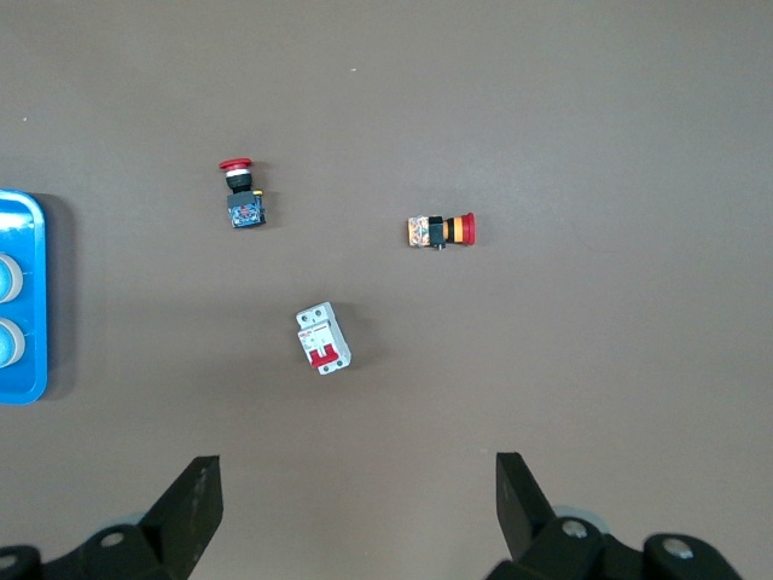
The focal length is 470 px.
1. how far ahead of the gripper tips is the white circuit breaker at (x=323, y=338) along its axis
About 355 mm along the axis.
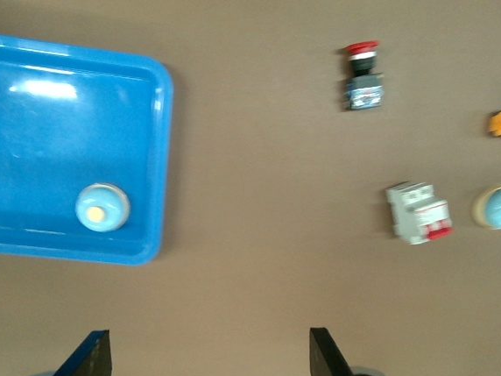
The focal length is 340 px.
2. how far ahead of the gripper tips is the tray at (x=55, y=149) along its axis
About 292 mm along the axis.
